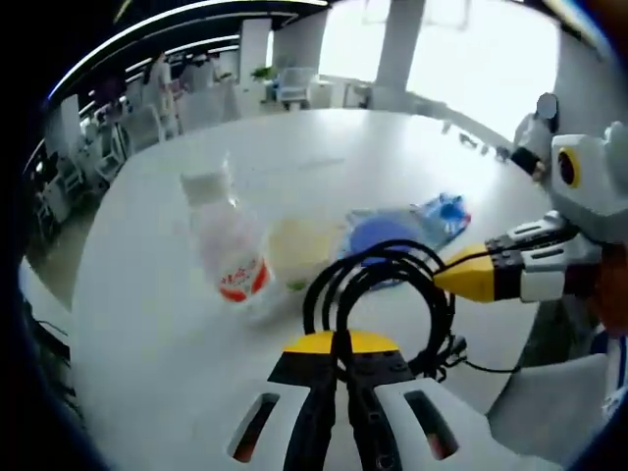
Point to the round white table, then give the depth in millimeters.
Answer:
(293, 147), 543 millimeters

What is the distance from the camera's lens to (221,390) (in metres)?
0.16

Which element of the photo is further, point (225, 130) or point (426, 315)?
point (225, 130)

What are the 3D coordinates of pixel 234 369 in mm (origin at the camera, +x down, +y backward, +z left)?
(138, -176, 108)

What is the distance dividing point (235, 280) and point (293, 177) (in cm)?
33.0

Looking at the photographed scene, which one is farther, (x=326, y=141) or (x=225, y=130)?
(x=225, y=130)

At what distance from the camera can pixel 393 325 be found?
235mm

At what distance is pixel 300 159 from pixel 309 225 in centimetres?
33.6

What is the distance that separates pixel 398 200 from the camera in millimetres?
415

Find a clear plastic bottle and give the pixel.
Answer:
(228, 246)

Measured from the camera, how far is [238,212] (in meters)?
0.14

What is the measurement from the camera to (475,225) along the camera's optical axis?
1.313 ft

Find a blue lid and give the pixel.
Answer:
[396,234]

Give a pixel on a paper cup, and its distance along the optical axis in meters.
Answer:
(300, 250), 0.199 meters

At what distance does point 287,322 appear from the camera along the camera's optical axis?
224 mm

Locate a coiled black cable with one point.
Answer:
(377, 275)

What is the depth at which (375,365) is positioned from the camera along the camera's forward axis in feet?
0.23

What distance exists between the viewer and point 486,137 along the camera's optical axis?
5.007ft

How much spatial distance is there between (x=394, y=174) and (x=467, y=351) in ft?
1.41

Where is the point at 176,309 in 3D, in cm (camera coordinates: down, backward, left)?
(8.8, -20.5, 20.8)

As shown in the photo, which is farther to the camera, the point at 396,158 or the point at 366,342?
the point at 396,158

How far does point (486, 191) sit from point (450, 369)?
599 mm
